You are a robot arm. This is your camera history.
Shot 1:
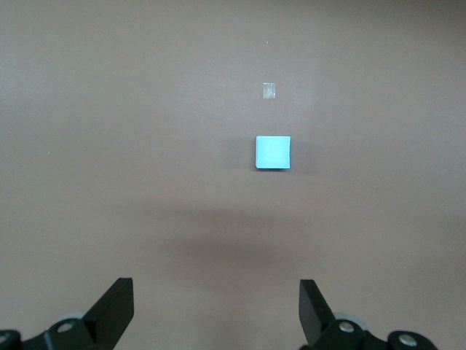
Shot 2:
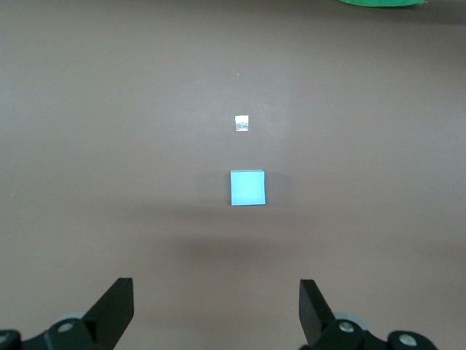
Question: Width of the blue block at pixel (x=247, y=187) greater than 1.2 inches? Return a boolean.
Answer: True

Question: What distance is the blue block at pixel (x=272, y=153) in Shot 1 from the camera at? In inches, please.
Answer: Around 21.0 inches

